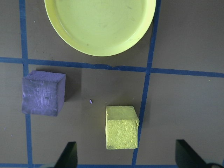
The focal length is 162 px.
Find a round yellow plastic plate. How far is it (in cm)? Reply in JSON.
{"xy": [100, 24], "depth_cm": 29.4}
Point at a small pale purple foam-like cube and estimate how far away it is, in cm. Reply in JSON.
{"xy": [42, 92], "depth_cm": 26.3}
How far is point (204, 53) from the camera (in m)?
0.331
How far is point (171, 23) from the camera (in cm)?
30.9
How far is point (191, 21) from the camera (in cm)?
31.1
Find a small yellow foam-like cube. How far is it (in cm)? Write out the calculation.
Location: (121, 127)
Opposite edges: (122, 106), (122, 148)
Span in the image = 148 − 106 = 42 px
Real span ≈ 8.3 cm
Depth = focal length × real span / span in the image = 162 × 8.3 / 42 = 32.0 cm
